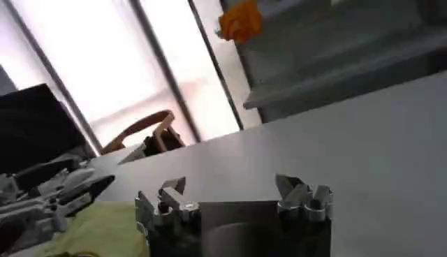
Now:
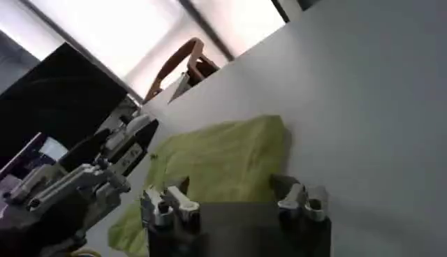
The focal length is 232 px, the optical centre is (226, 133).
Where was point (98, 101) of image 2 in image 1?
[52, 142]
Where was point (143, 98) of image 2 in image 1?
[102, 146]
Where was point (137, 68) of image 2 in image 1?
[108, 117]
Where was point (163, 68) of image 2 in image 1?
[132, 126]
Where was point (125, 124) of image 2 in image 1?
[68, 171]
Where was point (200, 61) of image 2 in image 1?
[167, 131]
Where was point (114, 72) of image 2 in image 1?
[84, 114]
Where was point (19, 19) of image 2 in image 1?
[13, 43]
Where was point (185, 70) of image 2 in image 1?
[150, 135]
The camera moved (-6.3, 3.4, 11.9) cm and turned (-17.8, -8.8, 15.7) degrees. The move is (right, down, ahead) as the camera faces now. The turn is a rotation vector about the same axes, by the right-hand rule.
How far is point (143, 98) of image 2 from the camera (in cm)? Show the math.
Same point in image 1: (102, 146)
Lens distortion: small
With the camera's turn undone = (102, 146) rotated by (17.8, 8.8, -15.7) degrees = (141, 102)
Parallax in y = 102 - 98 = 4 px, too small to triangulate
Depth ≈ 258.0 cm
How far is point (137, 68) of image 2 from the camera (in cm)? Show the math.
Same point in image 1: (108, 117)
Lens distortion: small
With the camera's turn undone = (108, 117) rotated by (17.8, 8.8, -15.7) degrees = (136, 73)
Parallax in y = 73 - 68 = 5 px, too small to triangulate
Depth ≈ 227.2 cm
